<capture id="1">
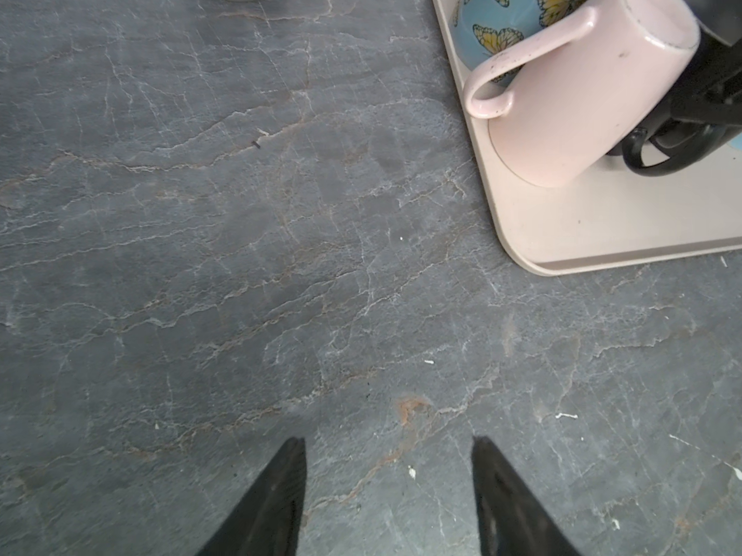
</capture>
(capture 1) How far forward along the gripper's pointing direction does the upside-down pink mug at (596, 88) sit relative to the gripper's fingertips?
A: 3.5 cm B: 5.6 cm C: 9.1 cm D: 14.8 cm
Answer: D
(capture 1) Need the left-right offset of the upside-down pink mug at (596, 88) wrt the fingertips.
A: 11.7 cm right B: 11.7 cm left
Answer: A
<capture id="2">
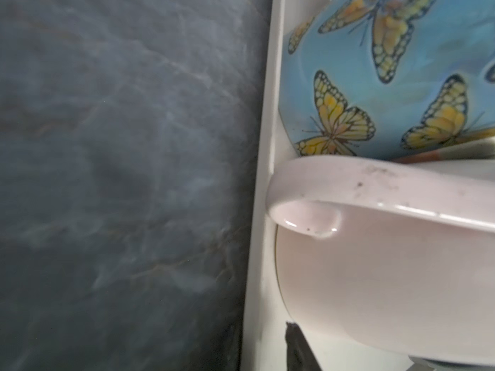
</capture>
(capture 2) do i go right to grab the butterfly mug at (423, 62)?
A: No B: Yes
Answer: B
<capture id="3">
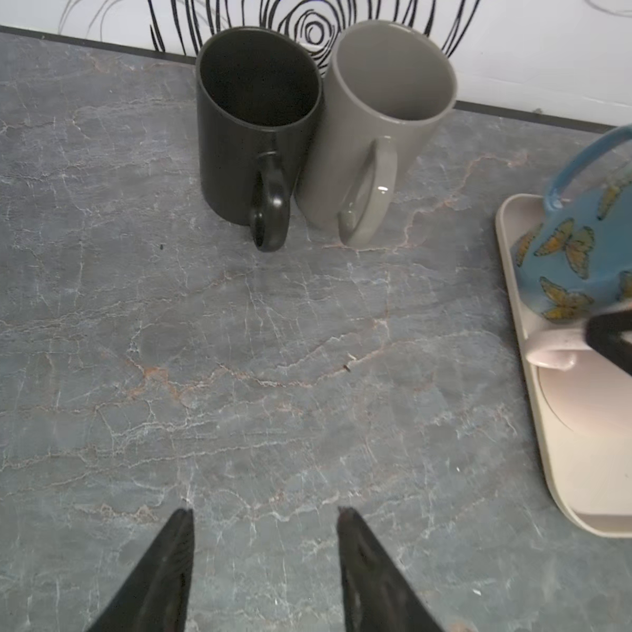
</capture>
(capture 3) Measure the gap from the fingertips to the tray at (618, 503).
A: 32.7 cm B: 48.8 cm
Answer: A
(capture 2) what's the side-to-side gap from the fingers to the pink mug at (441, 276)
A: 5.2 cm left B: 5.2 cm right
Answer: B
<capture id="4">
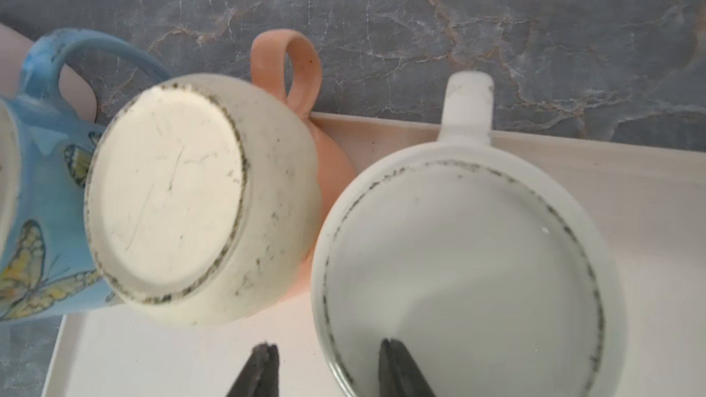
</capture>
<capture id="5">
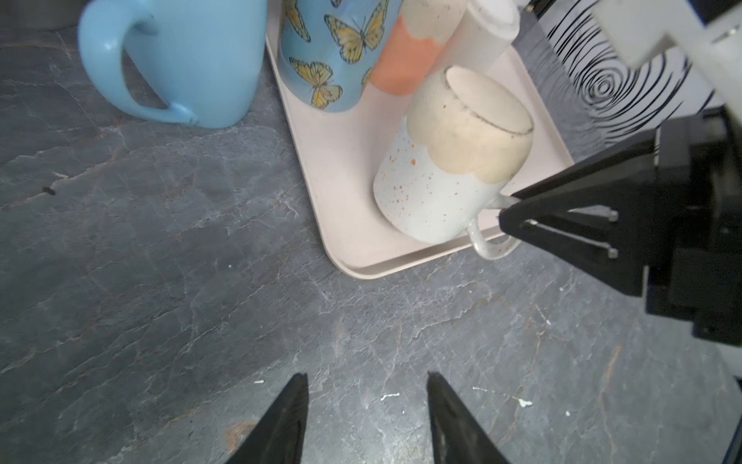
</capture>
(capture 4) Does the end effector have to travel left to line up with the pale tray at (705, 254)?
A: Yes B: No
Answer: B
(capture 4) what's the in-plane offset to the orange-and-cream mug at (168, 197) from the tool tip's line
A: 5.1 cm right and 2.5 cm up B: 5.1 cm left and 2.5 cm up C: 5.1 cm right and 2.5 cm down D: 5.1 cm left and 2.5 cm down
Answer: B
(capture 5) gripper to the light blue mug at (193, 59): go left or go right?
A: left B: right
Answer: A
